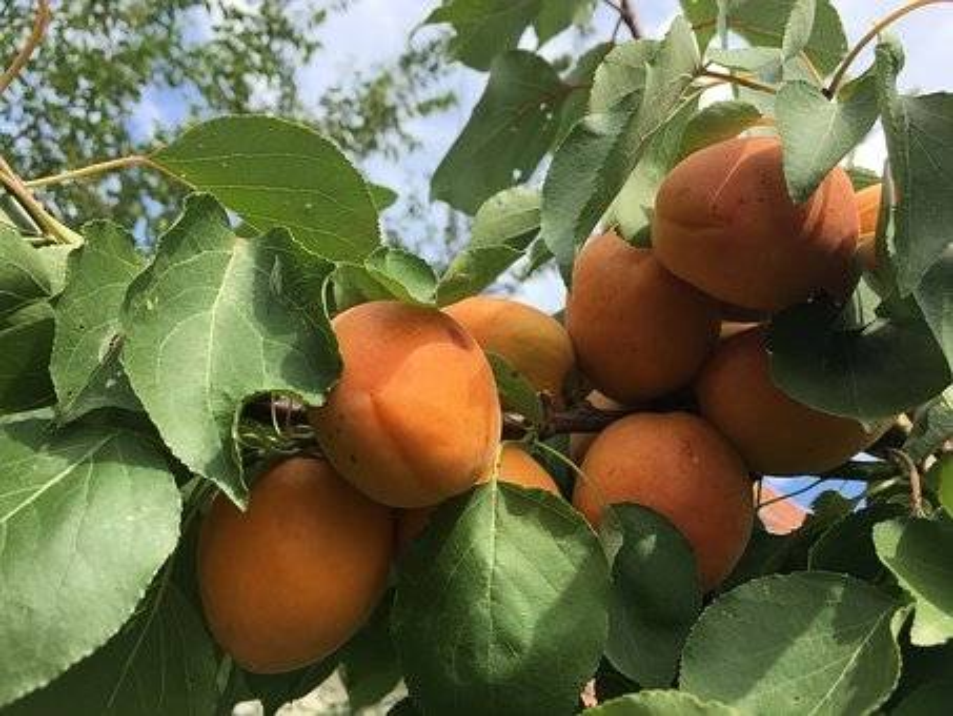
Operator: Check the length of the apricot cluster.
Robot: 191 mm
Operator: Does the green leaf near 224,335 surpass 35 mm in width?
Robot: yes
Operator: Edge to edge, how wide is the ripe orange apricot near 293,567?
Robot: 49 mm
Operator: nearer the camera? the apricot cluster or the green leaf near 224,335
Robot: the green leaf
